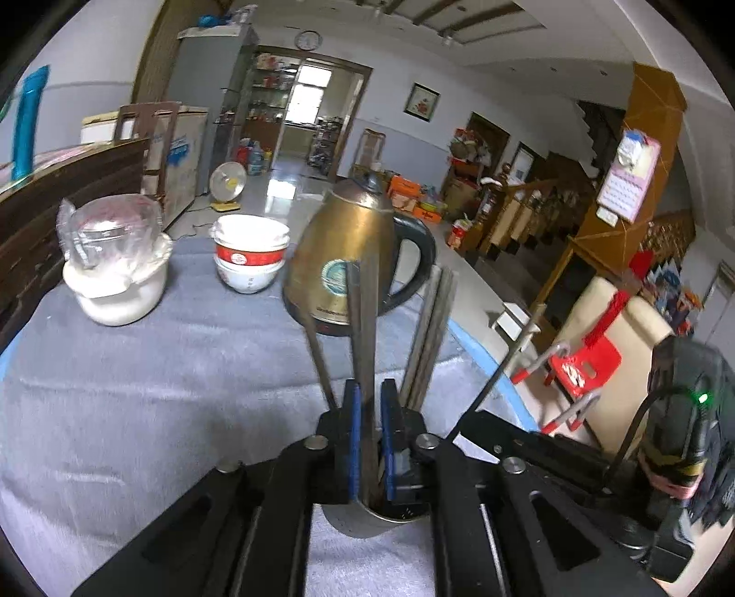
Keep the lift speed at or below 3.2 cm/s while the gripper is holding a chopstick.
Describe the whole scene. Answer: A black gripper is at a cup holding several chopsticks on a table with a grayish cloth, where there are also a metal kettle, stacked bowls and a white bowl with clear plastic on it. Behind the table is a room with a tall refrigerator, a doorway, a wall clock and a staircase. A small red chair stands on the floor to the right.
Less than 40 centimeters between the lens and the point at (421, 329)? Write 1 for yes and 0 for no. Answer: 1
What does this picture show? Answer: A gripper reaches toward a cup of chopsticks on a cloth-covered table, with a kettle and bowls behind it in a home.
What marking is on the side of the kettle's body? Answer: A round sticker or label
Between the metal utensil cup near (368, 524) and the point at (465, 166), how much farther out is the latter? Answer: around 411 centimeters
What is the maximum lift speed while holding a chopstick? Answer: 3.2 cm/s
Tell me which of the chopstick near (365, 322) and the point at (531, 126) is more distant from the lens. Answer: the point at (531, 126)
